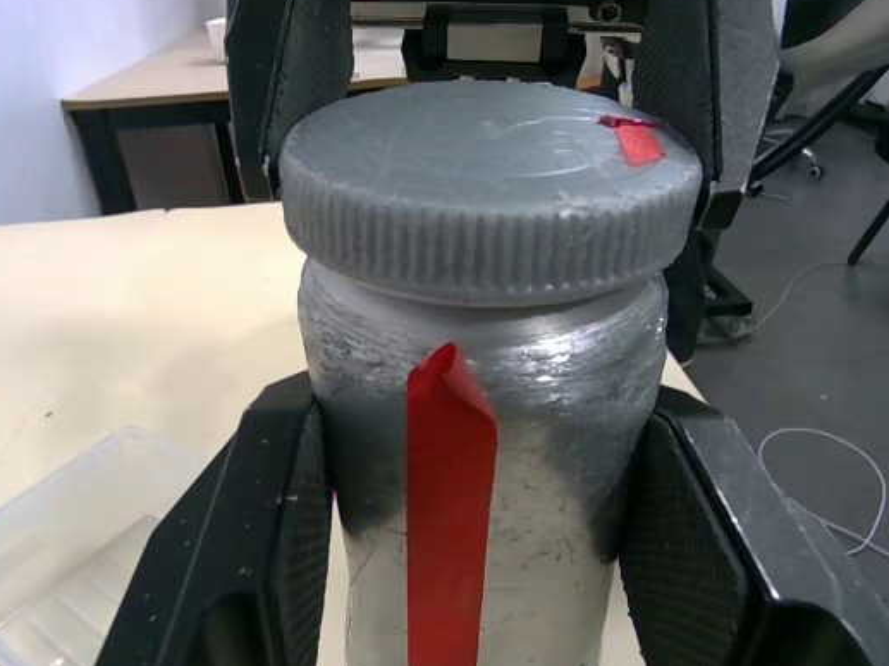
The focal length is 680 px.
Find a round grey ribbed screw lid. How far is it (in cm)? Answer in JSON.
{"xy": [446, 191], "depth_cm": 6.3}
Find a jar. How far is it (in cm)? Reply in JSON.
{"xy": [473, 215], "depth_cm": 6.0}
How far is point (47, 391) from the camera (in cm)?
43.2
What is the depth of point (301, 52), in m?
0.092
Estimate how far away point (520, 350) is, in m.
0.067
